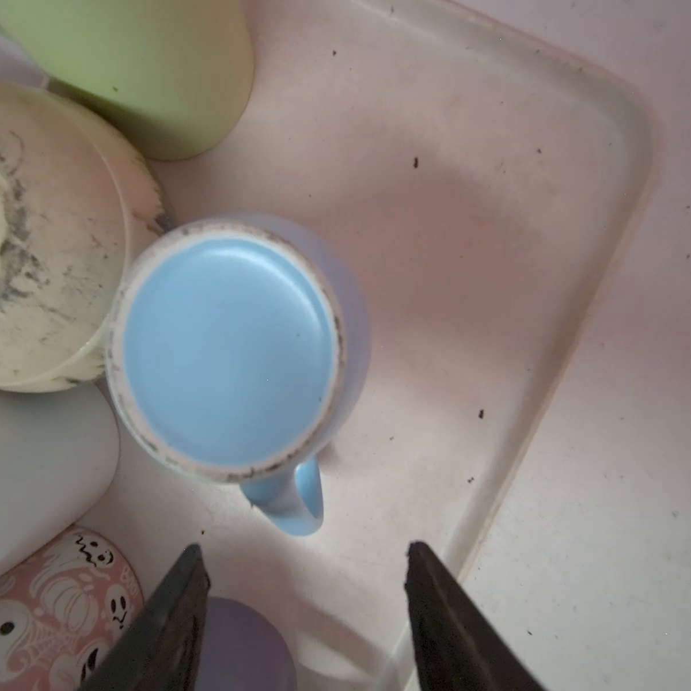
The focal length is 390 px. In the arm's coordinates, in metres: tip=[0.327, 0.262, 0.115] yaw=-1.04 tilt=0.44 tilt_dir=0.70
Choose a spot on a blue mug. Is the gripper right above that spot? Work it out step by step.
Blue mug: at (238, 341)
Spot straight below the gripper: (310, 443)
Gap right in the image ≈ -0.013 m
Gap up in the image ≈ 0.052 m
Image right, in the arm's axes = (cos(yaw), sin(yaw)) = (cos(-1.04), sin(-1.04)) = (0.506, -0.862)
Image up, in the arm's axes = (-sin(yaw), cos(yaw)) = (0.862, 0.506)
Move = gap right × image right + gap up × image up = -0.013 × (0.506, -0.862) + 0.052 × (0.862, 0.506) = (0.038, 0.038) m
Goal = tip + move = (0.327, 0.262) + (0.038, 0.038) = (0.365, 0.300) m
Length of the move = √(0.038² + 0.038²) = 0.054 m
Lined up (within 0.02 m)? 0.054 ≥ 0.02, so no
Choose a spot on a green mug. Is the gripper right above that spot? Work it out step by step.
Green mug: at (154, 61)
Spot straight below the gripper: (310, 443)
Gap right in the image ≈ -0.049 m
Gap up in the image ≈ 0.136 m
Image right, in the arm's axes = (cos(yaw), sin(yaw)) = (cos(-1.04), sin(-1.04)) = (0.506, -0.862)
Image up, in the arm's axes = (-sin(yaw), cos(yaw)) = (0.862, 0.506)
Move = gap right × image right + gap up × image up = -0.049 × (0.506, -0.862) + 0.136 × (0.862, 0.506) = (0.092, 0.111) m
Goal = tip + move = (0.327, 0.262) + (0.092, 0.111) = (0.419, 0.373) m
Length of the move = √(0.092² + 0.111²) = 0.144 m
Lined up (within 0.02 m)? 0.144 ≥ 0.02, so no
